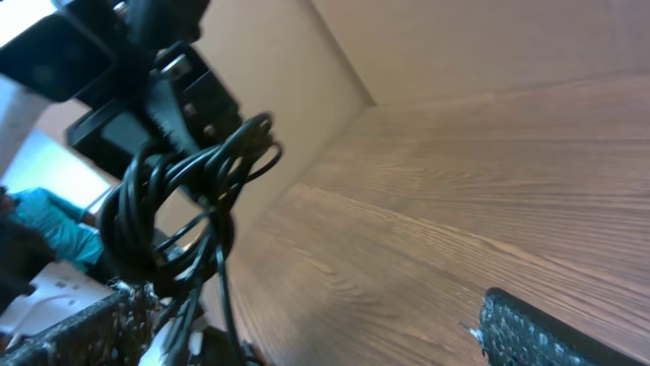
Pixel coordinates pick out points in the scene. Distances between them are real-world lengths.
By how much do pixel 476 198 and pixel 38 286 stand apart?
0.59 m

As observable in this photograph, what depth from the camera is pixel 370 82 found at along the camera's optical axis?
3.479 ft

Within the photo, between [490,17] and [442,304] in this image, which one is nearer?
[442,304]

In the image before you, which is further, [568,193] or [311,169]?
[311,169]

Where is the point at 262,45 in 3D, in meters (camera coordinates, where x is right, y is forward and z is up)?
(-0.178, 0.981, 0.405)

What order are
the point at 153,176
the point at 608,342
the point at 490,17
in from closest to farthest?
the point at 153,176 < the point at 608,342 < the point at 490,17

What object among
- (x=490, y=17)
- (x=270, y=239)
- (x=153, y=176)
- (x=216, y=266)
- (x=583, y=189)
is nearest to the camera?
(x=153, y=176)

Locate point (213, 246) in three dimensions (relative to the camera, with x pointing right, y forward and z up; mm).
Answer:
(-62, 188, -37)

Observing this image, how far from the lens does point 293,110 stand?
41.38 inches

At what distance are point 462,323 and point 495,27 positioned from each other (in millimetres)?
558

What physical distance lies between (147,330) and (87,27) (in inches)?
6.24

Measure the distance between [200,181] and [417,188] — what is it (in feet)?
1.80

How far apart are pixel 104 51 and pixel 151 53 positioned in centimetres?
3.5

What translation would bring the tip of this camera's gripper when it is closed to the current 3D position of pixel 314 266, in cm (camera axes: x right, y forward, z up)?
(-1.6, 58.1, -14.0)

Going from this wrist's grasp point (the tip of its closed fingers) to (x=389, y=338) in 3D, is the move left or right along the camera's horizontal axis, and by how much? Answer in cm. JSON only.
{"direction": "right", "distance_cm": 9.3}

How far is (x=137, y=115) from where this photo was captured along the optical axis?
0.20 m

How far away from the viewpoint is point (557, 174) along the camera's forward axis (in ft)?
1.58

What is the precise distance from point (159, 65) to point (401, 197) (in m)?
0.54

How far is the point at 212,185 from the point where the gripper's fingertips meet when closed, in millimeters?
99

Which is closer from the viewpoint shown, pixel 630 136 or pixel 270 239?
pixel 630 136

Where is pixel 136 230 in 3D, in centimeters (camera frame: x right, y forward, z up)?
(-8.8, 15.6, -2.3)

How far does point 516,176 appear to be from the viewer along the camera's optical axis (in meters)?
0.53

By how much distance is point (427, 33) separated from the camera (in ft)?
2.50

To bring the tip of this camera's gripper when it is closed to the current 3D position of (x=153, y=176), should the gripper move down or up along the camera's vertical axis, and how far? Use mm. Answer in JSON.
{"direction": "up", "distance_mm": 37}

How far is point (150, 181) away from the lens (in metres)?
0.16

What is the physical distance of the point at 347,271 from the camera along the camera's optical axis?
1.982 feet

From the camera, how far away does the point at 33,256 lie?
345 mm
